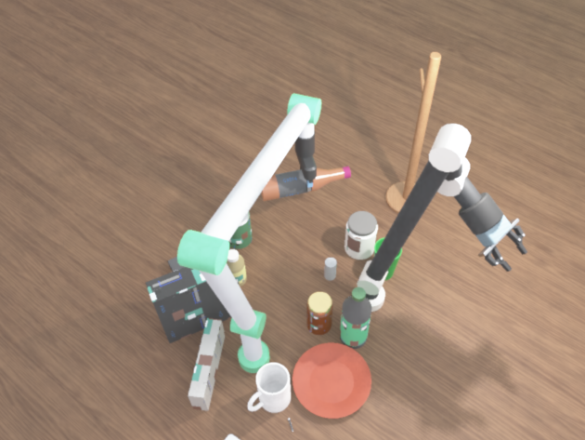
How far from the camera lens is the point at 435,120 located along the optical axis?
1.954 m

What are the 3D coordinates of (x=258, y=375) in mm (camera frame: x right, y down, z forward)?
(-74, 341, 1332)

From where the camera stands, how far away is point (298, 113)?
1.281 m

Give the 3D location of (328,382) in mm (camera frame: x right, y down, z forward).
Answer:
(84, 382, 1421)

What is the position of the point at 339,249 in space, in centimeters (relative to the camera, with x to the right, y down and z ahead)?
(12.9, 8.1, 165.5)

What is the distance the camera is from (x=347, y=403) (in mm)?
1385

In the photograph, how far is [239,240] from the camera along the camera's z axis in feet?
5.334

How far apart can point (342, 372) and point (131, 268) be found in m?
0.628

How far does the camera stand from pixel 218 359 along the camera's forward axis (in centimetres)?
145.4

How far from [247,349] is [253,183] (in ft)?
1.564

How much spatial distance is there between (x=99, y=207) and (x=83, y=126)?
35.9cm

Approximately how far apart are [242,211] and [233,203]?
0.021m

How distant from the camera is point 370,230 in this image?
5.065 feet

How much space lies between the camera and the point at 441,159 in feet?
3.416

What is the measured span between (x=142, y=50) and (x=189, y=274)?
1.148 m

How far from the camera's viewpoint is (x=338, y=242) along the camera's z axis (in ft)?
5.478

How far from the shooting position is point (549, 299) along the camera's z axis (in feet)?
5.075
